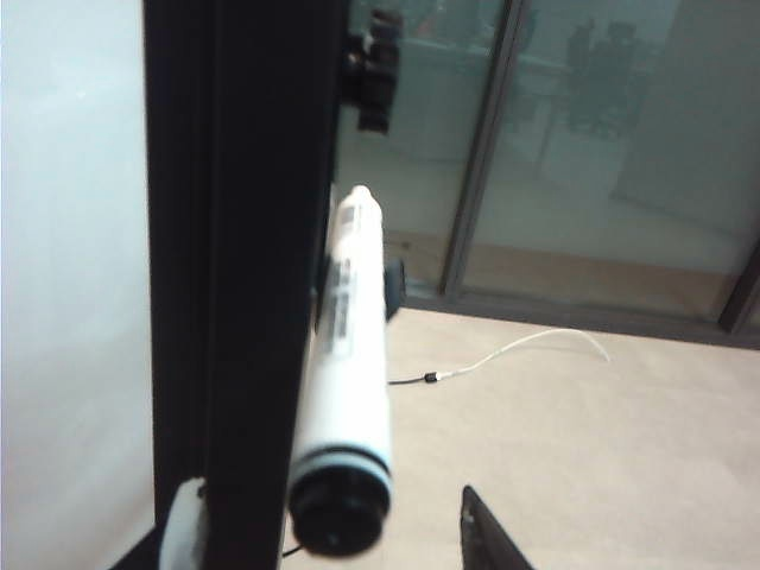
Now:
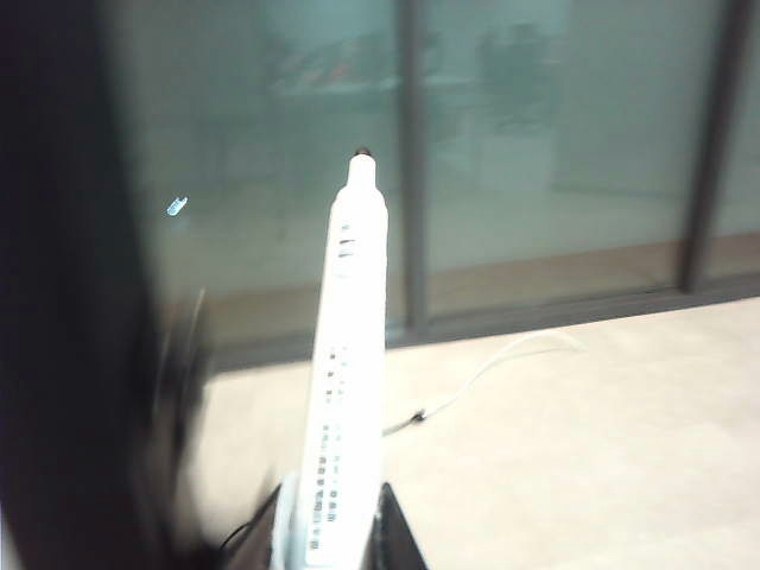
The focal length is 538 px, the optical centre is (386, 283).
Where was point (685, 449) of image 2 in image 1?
[683, 478]
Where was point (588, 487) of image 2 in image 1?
[576, 486]
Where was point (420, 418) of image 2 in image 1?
[431, 379]
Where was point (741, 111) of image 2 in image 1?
out of view
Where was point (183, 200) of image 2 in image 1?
hidden
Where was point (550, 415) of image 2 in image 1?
[556, 409]
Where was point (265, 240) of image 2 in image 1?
hidden
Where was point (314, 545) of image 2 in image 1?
moved
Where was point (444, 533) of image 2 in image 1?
[426, 488]
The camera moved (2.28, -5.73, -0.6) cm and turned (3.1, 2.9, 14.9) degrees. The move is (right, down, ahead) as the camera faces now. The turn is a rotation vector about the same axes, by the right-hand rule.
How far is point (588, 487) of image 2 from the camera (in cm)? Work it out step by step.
Match in image 1: (576, 486)
Lens distortion: small
Corrected for the turn = (576, 486) rotated by (-3.1, -2.9, -14.9) degrees = (599, 463)
Disparity in y = 463 - 487 = -24 px
Pixels from centre = 463 - 283 = 180 px
Depth = (focal length · move down - pixels from centre · move ahead) / disparity = (538 · (-5.73) - 180 · (-0.6)) / (-24) = (-3082.74 - (-108)) / (-24) = -2974.74 / (-24) = 123.9 cm
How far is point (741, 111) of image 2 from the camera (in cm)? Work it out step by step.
Match in image 1: out of view, so can't triangulate
Estimated depth ≈ 160.6 cm
